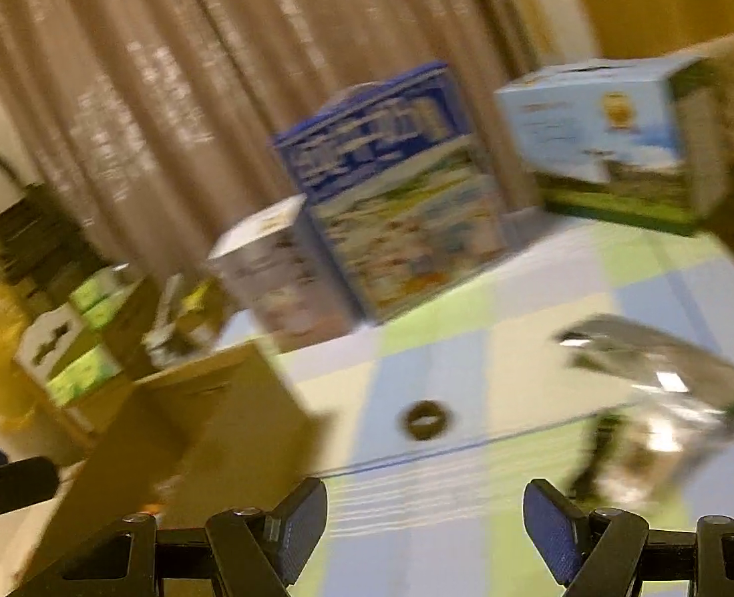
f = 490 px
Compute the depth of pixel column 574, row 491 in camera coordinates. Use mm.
Roughly 322 mm from the viewpoint.
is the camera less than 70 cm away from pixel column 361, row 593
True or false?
True
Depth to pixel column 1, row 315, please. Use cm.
Its depth is about 139.2 cm.
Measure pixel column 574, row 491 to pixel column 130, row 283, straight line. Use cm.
Looks like 157.5 cm.
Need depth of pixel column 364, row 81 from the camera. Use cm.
Its depth is about 152.2 cm.
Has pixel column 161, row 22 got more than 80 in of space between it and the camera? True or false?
False
